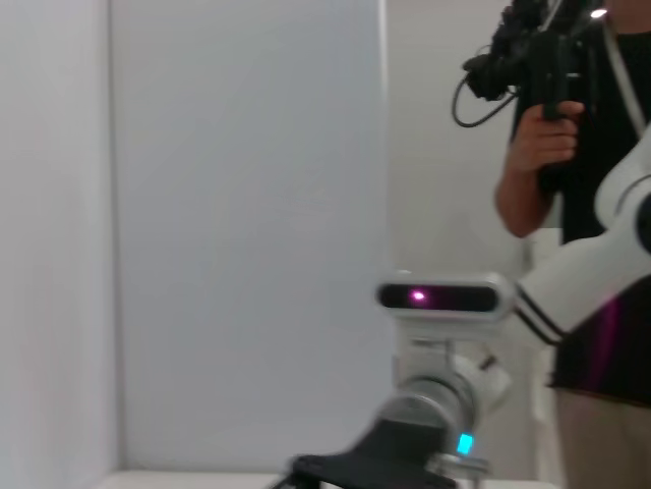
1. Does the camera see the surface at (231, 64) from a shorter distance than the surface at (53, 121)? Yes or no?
no
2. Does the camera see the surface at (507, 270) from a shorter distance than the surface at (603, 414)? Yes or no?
no
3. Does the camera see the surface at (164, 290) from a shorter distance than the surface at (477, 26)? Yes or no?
yes
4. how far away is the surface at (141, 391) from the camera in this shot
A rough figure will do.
89 centimetres
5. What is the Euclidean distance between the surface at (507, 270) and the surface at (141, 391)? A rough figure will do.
109 centimetres
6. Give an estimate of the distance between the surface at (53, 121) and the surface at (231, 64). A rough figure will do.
25 centimetres
